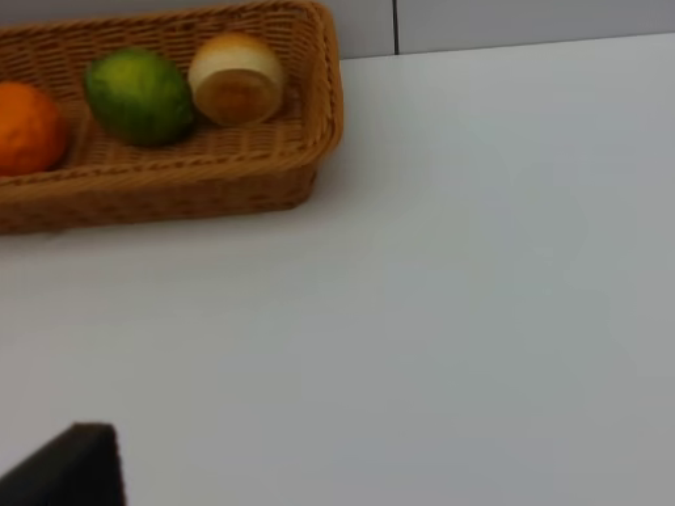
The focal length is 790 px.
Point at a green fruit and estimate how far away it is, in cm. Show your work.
Position in the image: (136, 91)
Endpoints: (118, 52), (161, 144)
Size in the image = √((161 − 118)² + (144 − 52)²) = 102 px
Actual size ≈ 7.0 cm
Distance = focal length × actual size ÷ size in the image = 790 × 7.0 ÷ 102 = 54.2 cm
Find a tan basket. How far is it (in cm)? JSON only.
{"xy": [235, 169], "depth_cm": 48.6}
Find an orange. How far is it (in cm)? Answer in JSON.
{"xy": [16, 136], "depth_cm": 55.2}
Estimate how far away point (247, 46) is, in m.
0.57
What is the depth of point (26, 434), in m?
0.43
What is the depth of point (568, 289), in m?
0.48
